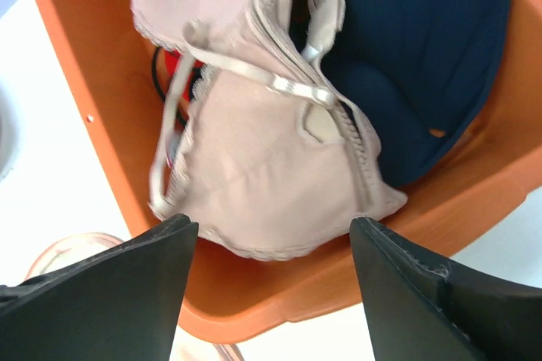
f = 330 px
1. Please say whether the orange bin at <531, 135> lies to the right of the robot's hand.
yes
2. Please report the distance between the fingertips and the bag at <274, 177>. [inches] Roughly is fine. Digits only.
2
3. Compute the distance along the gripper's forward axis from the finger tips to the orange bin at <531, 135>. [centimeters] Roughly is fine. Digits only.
5
